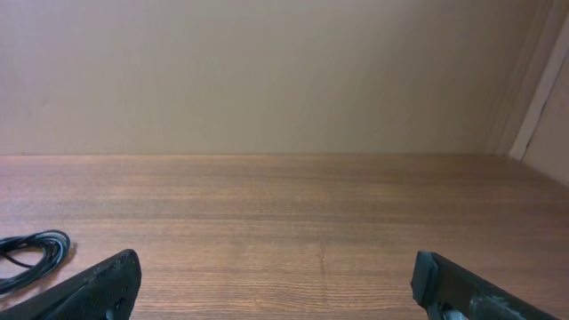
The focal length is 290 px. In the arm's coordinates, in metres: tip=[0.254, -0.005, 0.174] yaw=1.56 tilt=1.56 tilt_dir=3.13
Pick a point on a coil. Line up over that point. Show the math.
Coil: at (36, 249)
Spot straight below the gripper: below the picture
Error right in the picture ≈ -0.308 m
Error up in the picture ≈ 0.203 m
Picture right, in the arm's axes = (cos(yaw), sin(yaw)) = (cos(1.56), sin(1.56)) = (0.011, 1.000)
Picture up, in the arm's axes = (-sin(yaw), cos(yaw)) = (-1.000, 0.011)
Move = error right × picture right + error up × picture up = -0.308 × (0.011, 1.000) + 0.203 × (-1.000, 0.011) = (-0.206, -0.306) m
New position = tip + move = (0.254, -0.005) + (-0.206, -0.306) = (0.048, -0.311) m
Length of the move = √((-0.206)² + (-0.306)²) = 0.369 m
Lined up to begin with (within 0.02 m)? 0.369 ≥ 0.02, so no
